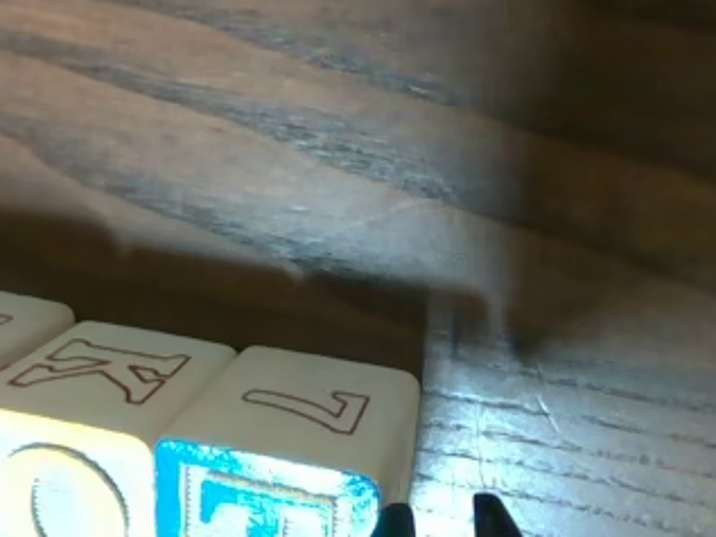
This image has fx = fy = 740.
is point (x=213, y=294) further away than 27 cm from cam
No.

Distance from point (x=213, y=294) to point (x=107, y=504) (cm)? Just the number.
3.7

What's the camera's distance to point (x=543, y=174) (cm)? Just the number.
10.3

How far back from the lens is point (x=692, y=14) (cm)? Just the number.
9.2

